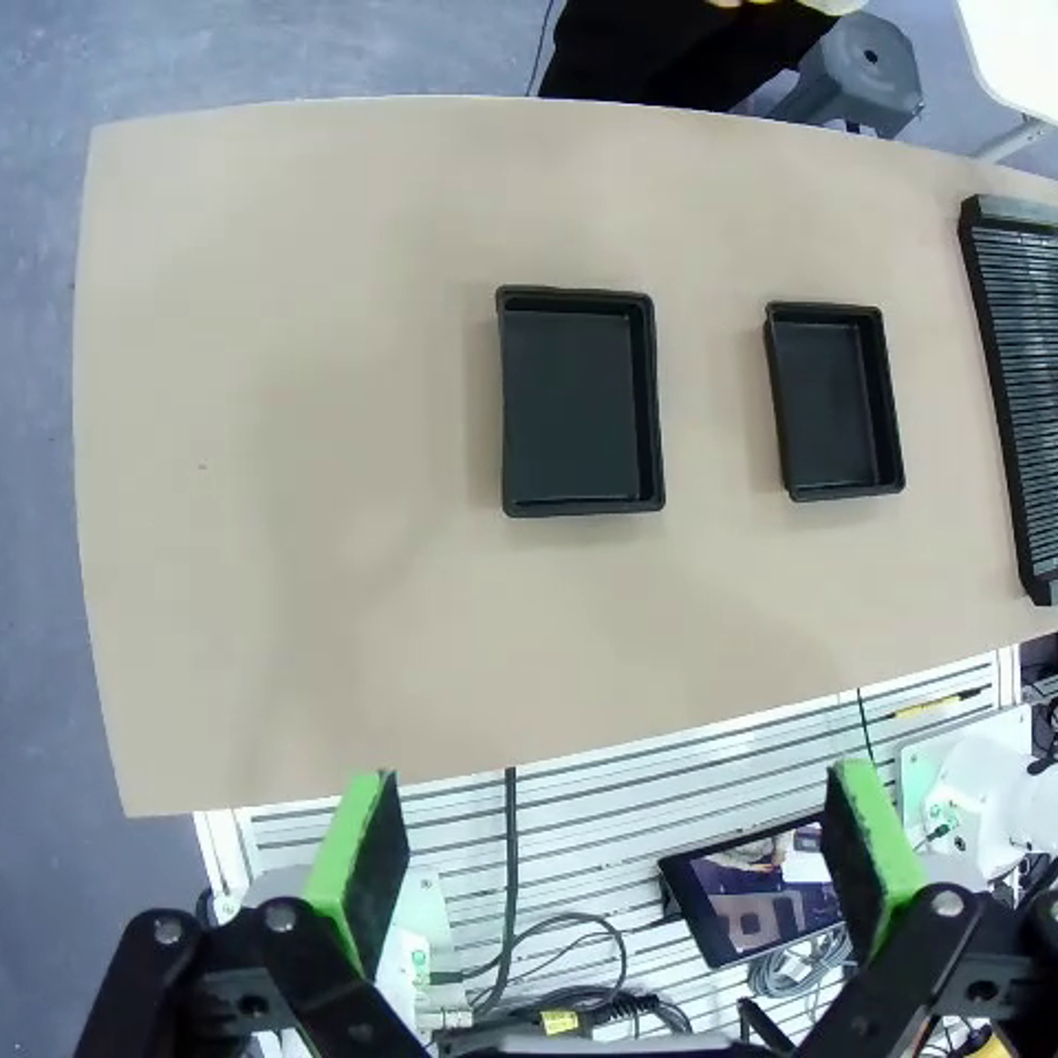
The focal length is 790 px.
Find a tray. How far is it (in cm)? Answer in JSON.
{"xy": [576, 347], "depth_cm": 67.1}
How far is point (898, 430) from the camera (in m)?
0.75
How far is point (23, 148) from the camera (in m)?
1.17
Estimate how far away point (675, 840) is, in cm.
84.5
